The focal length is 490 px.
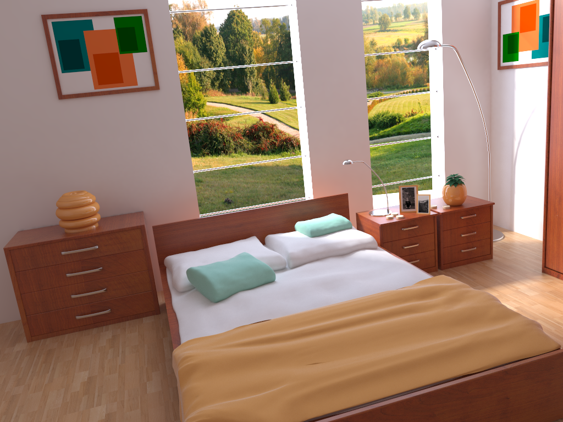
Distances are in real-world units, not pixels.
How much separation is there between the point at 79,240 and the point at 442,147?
2.91 metres

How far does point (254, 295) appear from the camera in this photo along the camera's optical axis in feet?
8.42

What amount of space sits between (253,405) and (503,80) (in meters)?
3.43

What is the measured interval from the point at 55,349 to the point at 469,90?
3603 millimetres

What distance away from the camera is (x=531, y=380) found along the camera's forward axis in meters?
1.82

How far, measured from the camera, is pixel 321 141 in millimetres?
3747

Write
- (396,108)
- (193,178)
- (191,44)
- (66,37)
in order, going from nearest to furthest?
(66,37) → (193,178) → (191,44) → (396,108)

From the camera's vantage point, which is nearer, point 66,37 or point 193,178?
point 66,37

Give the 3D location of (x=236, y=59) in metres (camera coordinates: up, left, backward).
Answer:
(1.71, 0.51, -5.47)

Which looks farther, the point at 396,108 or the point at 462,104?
the point at 396,108

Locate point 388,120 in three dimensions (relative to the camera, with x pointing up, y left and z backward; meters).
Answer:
(1.08, -1.29, -5.84)

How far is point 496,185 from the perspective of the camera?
422cm

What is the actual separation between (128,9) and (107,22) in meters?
0.16

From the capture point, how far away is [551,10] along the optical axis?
2.85 meters

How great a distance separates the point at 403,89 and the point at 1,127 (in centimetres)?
426

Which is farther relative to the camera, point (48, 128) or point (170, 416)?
point (48, 128)

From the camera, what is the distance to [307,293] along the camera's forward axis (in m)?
2.54

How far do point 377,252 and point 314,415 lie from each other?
1544 mm

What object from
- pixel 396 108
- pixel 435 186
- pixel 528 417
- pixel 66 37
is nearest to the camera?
pixel 528 417

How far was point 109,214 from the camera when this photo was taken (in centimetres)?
340

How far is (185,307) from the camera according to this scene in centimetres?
255

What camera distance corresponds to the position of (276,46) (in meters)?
5.54

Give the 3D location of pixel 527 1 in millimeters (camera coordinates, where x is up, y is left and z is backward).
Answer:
(1531, -1801, -3569)
